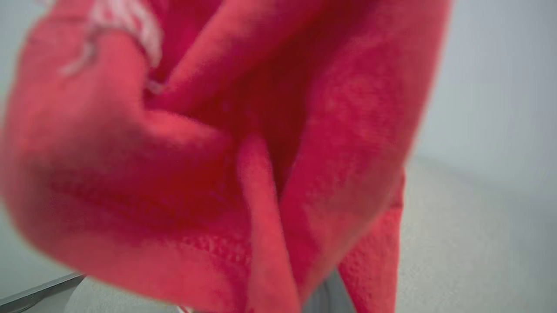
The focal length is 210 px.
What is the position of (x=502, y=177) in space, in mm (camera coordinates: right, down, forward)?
(808, 76, 715)

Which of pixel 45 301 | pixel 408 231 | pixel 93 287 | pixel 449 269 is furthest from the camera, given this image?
pixel 45 301

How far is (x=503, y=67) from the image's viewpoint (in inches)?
26.20

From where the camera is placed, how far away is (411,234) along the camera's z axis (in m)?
0.43

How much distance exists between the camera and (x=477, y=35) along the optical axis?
708 millimetres

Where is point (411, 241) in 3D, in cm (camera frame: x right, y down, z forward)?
(27.1, 17.0, 41.7)

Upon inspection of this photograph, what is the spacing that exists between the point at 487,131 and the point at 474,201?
0.33m

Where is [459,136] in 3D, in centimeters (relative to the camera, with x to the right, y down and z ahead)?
(72.2, -7.9, 80.9)

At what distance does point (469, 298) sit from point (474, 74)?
78.8 centimetres

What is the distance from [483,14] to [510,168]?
0.55 m

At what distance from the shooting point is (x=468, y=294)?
32.9cm

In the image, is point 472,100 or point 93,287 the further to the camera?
point 472,100

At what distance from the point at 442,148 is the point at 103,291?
112.5 cm

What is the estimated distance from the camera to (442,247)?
0.41 meters

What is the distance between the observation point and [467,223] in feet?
1.62

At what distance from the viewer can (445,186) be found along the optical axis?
2.117 feet

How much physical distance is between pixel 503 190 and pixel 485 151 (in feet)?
0.48

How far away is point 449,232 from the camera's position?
0.45 m

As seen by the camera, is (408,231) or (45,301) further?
(45,301)

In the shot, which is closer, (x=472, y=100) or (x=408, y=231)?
(x=408, y=231)

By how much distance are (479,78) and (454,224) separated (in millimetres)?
593

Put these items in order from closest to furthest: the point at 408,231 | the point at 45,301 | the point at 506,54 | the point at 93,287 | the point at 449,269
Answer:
the point at 93,287, the point at 449,269, the point at 408,231, the point at 45,301, the point at 506,54

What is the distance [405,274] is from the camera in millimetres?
347
